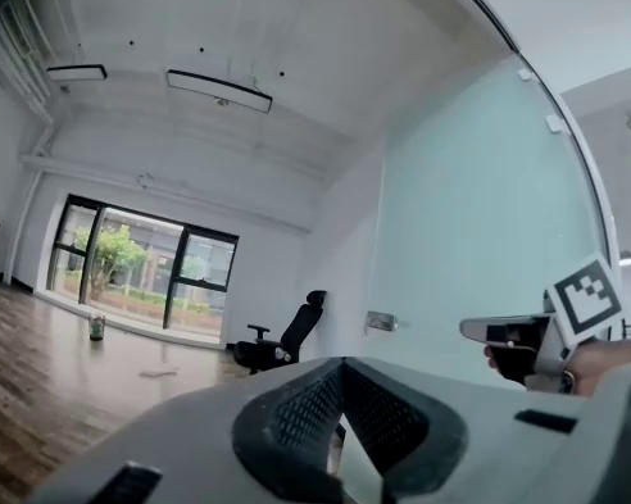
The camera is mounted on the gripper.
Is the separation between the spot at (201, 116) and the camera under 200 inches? Yep
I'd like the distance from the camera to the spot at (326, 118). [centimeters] 255.2 centimeters from the camera.
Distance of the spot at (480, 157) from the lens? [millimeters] Roughly 710 millimeters from the viewpoint.
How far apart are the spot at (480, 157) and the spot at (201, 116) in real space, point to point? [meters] Straight line: 3.877 meters.
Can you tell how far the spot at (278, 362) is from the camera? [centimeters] I'd say 193.6 centimeters.
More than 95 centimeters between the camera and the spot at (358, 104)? Yep
